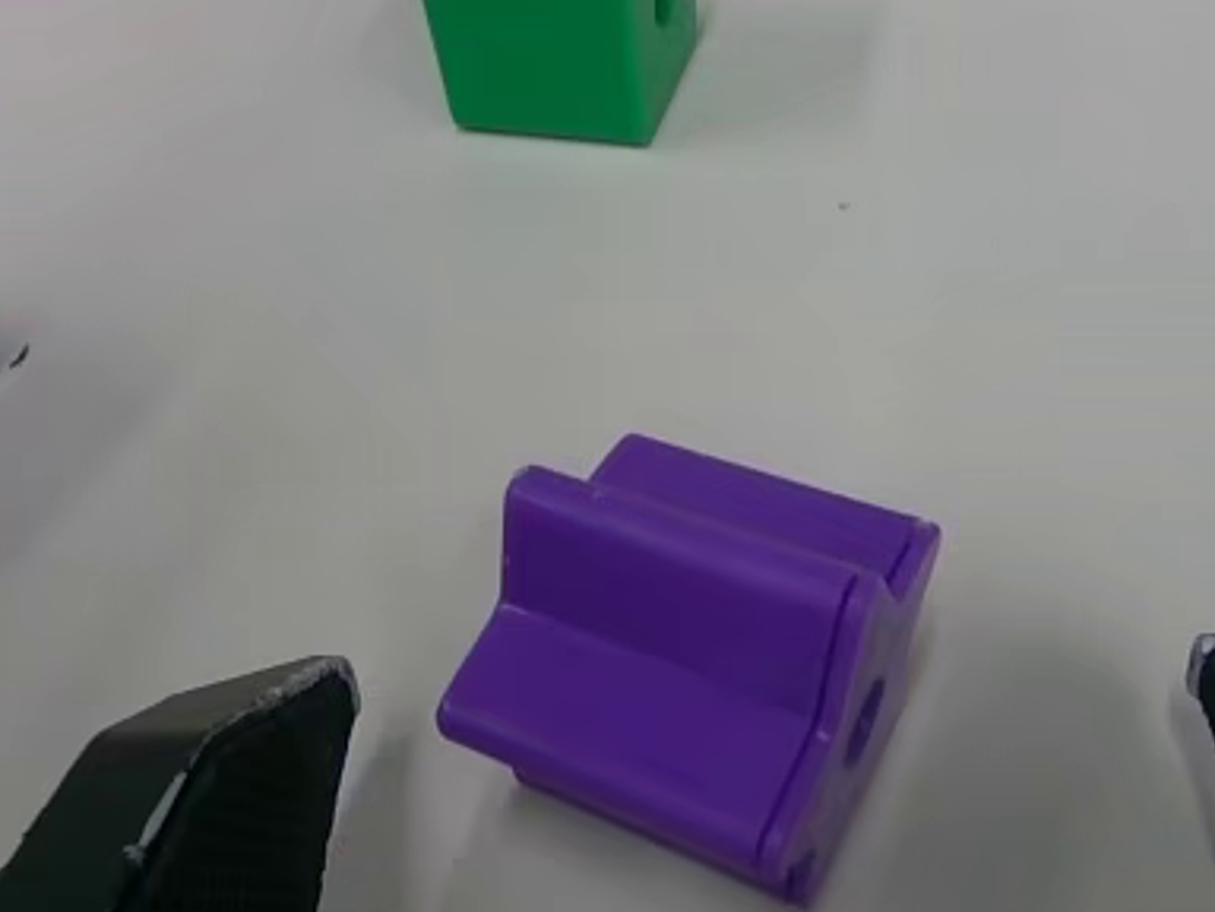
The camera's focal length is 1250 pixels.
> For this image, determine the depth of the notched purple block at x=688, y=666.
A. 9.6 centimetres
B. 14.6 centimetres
A.
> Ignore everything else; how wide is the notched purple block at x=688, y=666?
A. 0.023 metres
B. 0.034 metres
B.
